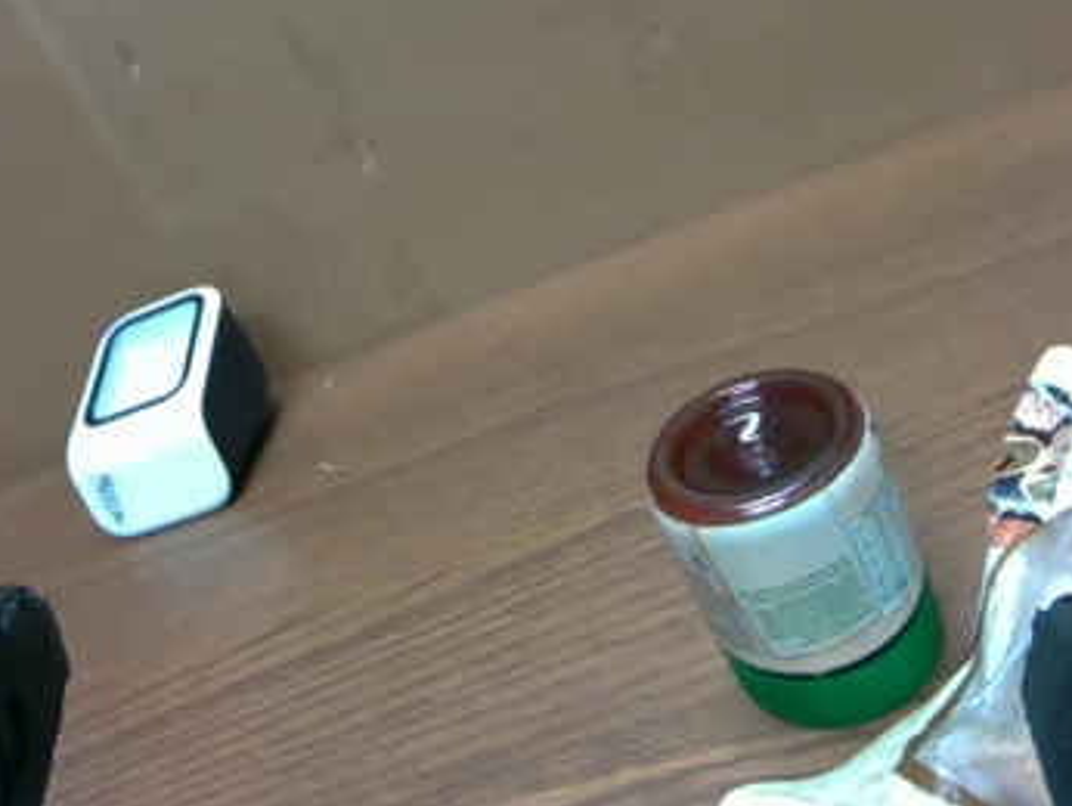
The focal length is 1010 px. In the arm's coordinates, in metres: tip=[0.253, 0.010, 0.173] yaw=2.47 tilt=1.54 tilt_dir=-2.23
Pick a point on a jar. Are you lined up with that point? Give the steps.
Jar: pixel (779, 503)
Where the gripper would land if lowered vertically: below the picture
Error right in the picture ≈ 0.015 m
Error up in the picture ≈ 0.129 m
Picture right, in the arm's axes = (cos(yaw), sin(yaw)) = (cos(2.47), sin(2.47)) = (-0.783, 0.622)
Picture up, in the arm's axes = (-sin(yaw), cos(yaw)) = (-0.622, -0.783)
Move = error right × picture right + error up × picture up = 0.015 × (-0.783, 0.622) + 0.129 × (-0.622, -0.783) = (-0.092, -0.092) m
Target = tip + move = (0.253, 0.010) + (-0.092, -0.092) = (0.161, -0.082) m
Length of the move = √((-0.092)² + (-0.092)²) = 0.130 m
Lined up (within 0.02 m)? 0.130 ≥ 0.02, so no
